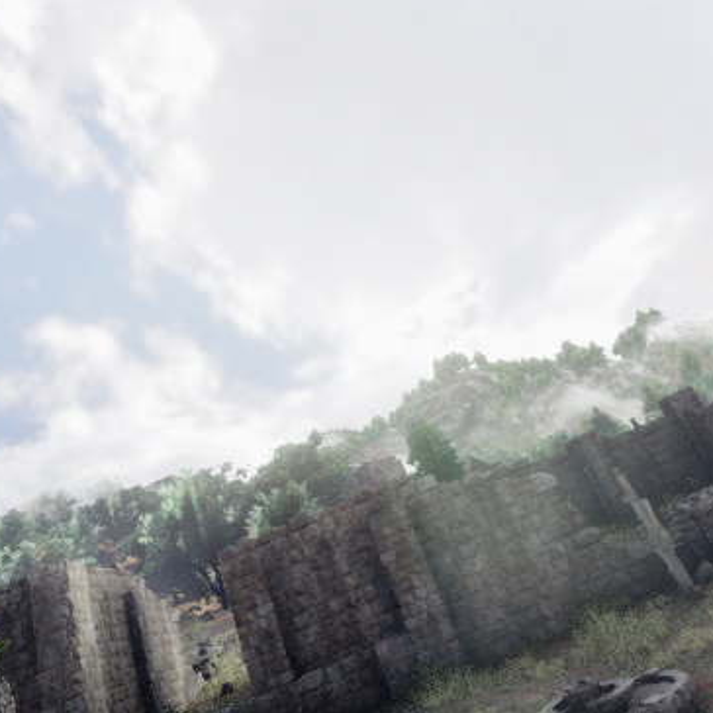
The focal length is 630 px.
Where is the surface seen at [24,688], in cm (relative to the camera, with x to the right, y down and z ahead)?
(-1023, 1019, 2002)

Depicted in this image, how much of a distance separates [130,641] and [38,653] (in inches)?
197

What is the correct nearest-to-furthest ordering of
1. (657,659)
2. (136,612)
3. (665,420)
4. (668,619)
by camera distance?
(657,659) → (668,619) → (136,612) → (665,420)

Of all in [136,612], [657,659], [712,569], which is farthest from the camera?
[136,612]

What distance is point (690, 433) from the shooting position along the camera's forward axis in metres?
29.2

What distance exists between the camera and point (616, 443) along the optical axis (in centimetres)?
2983

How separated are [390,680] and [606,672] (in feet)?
21.5

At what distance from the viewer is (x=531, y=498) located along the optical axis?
2065 centimetres

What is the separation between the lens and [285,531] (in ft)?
70.1

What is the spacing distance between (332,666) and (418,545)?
14.4 feet

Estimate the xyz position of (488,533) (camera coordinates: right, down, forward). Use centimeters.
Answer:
(419, 562, 2049)

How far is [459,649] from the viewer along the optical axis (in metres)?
19.2

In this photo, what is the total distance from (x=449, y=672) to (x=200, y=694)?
16.6m

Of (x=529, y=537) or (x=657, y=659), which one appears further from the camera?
(x=529, y=537)

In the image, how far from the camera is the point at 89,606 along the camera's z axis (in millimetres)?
21571

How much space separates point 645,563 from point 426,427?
28.7m

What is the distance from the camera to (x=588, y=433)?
29.6m

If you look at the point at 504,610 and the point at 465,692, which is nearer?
the point at 465,692

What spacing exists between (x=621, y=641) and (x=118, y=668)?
16908 mm

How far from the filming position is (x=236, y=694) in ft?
89.7

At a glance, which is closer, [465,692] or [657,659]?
[657,659]

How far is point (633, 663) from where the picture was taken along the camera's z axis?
15.1 meters

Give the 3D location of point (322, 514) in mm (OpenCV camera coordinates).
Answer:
(-1155, 5245, 21383)
